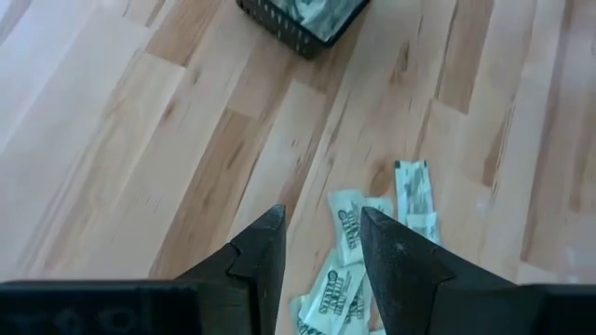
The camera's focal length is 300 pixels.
[request] How far do I need to slide sideways to line up with the pale sachet located at column 346, row 200? (Unit: centimetres)
[reply] About 2.9 centimeters to the right.
[request] The pale sachet located at column 346, row 200: how far in front of the fingers, along the direction the hand points? (Unit: centimetres)
[reply] The pale sachet located at column 346, row 200 is 13.9 centimeters ahead.
